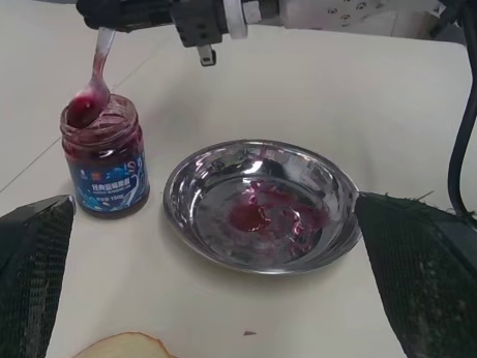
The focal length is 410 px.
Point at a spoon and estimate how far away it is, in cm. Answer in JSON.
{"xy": [89, 102], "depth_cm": 28.0}
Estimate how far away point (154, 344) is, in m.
0.216
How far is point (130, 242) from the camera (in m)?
0.288
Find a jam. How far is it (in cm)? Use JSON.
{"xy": [105, 154], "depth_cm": 27.5}
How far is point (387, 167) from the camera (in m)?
0.344
